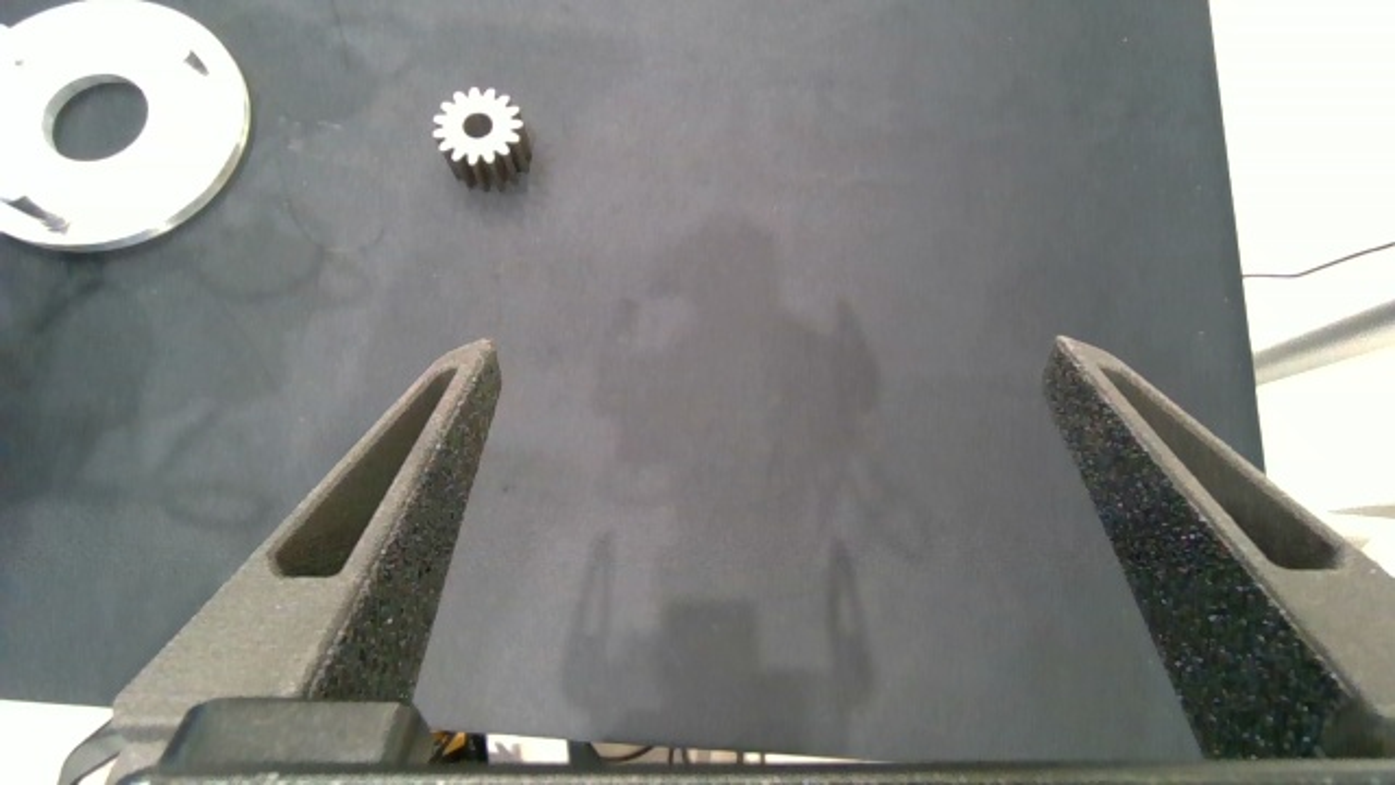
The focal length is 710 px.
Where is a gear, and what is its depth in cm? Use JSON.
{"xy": [482, 131], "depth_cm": 34.7}
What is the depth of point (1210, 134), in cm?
39.1
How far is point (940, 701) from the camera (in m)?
0.313
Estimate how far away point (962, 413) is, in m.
0.345
